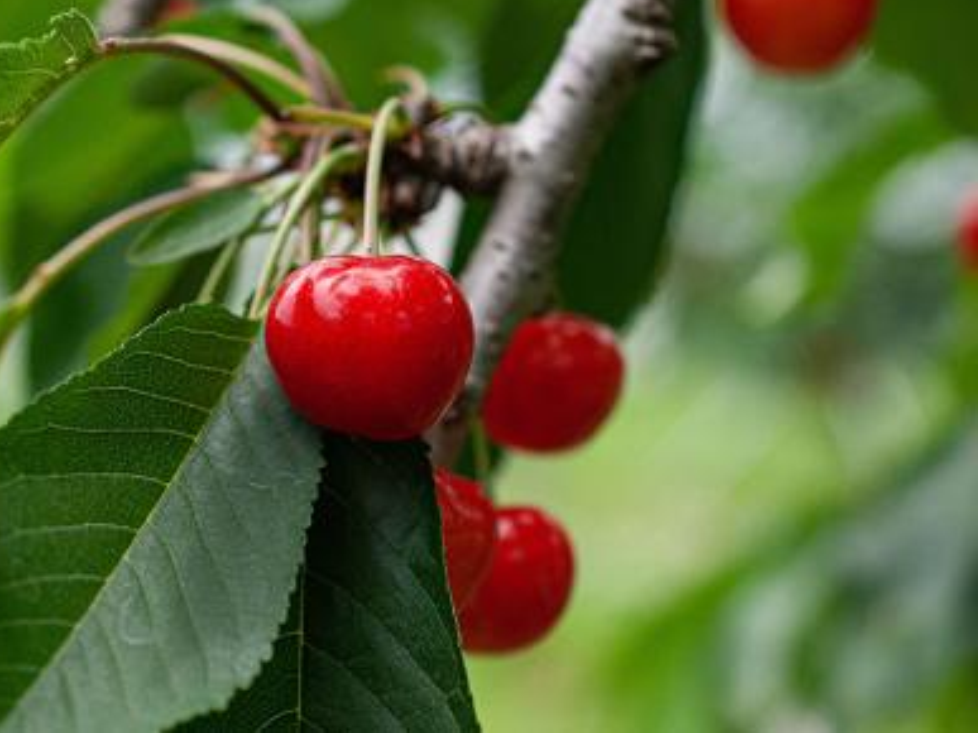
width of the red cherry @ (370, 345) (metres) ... 0.022
